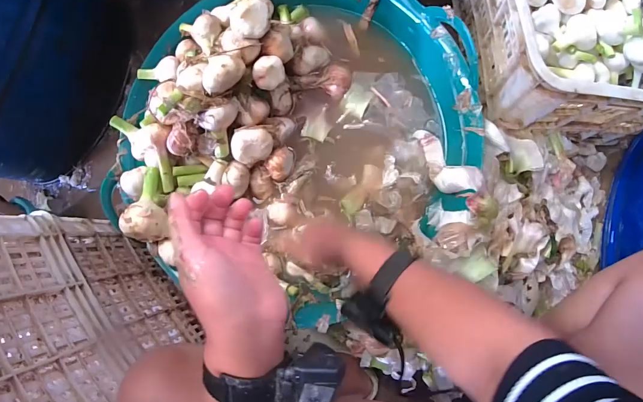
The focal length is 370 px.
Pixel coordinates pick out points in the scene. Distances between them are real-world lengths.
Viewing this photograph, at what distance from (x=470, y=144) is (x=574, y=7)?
0.323 meters

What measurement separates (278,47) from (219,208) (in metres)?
0.284

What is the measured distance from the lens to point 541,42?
0.509m

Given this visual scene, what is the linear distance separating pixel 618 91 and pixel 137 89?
0.698 m

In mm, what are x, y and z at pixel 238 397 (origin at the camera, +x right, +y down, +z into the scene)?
(-57, 135, 222)

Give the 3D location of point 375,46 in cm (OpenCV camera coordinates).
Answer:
(8.8, -25.2, 56.1)

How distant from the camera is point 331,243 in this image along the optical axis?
0.398 meters

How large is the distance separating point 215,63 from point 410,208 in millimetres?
341

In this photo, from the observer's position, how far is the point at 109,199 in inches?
19.75

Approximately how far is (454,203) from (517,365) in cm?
31.3

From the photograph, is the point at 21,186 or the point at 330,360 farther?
the point at 21,186

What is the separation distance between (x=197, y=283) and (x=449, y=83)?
0.435m

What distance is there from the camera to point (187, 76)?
0.446 metres

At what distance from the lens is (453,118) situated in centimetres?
50.6

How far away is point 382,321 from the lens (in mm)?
369

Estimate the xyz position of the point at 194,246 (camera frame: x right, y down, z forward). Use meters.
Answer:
(-0.084, 0.030, 0.232)

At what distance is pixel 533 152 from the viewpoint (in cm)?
51.4

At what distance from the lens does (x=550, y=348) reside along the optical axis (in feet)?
0.689

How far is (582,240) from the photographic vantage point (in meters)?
0.565
